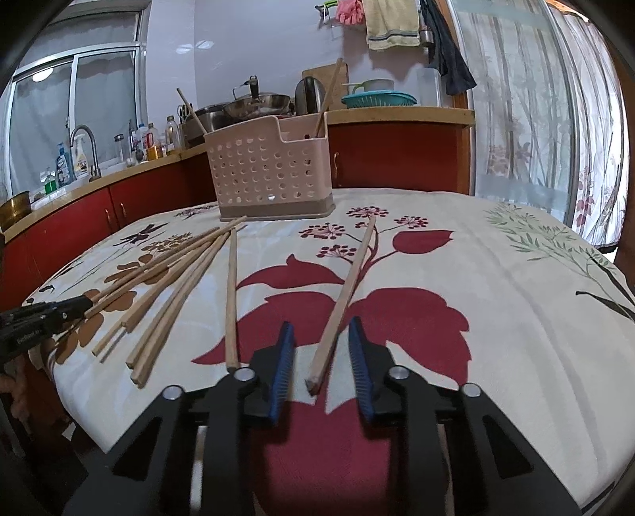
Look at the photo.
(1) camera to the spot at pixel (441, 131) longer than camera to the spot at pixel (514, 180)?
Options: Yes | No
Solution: No
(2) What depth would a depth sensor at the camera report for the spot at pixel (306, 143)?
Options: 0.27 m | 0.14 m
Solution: 0.27 m
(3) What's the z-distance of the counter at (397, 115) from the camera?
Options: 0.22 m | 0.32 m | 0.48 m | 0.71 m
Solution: 0.48 m
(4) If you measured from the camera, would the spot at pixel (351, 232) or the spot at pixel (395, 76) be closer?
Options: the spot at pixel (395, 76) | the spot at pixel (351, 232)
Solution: the spot at pixel (351, 232)
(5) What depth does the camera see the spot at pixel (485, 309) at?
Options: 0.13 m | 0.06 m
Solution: 0.13 m
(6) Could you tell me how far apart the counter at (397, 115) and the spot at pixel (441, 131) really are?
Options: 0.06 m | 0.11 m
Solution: 0.11 m
